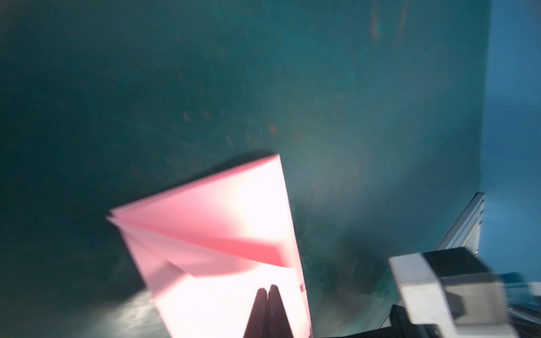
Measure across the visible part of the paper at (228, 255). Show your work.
True size ≈ 10.1 cm
Edge pixels: (140, 273), (296, 242)
Size in pixels = sqrt((296 - 140)^2 + (273 - 242)^2) = 159 px
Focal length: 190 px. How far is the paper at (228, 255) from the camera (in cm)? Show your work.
Depth = focal length * true size / size in pixels = 190 * 10.1 / 159 = 12.1 cm
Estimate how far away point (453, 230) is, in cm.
36.0
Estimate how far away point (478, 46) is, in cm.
29.0
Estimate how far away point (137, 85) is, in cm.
8.7
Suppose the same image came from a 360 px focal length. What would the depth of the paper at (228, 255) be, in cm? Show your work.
Depth = focal length * true size / size in pixels = 360 * 10.1 / 159 = 22.9 cm
